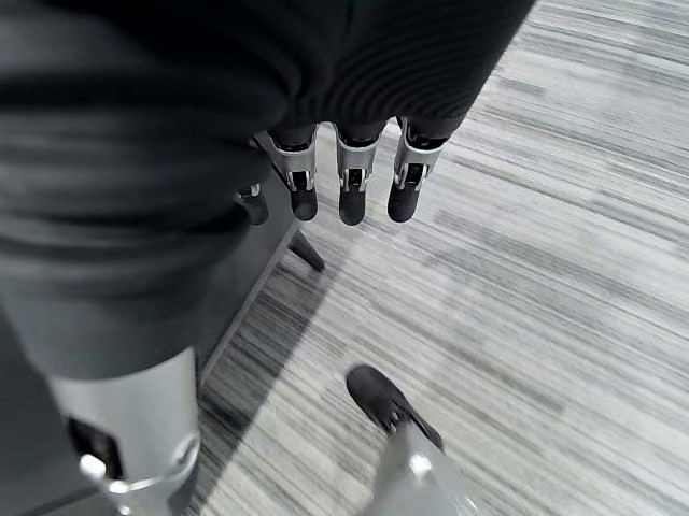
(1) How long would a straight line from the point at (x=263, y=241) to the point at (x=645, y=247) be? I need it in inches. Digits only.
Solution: 24
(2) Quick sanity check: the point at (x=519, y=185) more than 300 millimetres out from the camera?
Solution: Yes.
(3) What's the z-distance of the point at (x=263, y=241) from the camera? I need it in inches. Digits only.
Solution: 15
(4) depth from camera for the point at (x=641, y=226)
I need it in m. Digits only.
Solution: 0.56
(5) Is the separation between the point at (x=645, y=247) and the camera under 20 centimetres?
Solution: No.
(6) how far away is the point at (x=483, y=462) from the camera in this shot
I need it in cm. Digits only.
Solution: 52
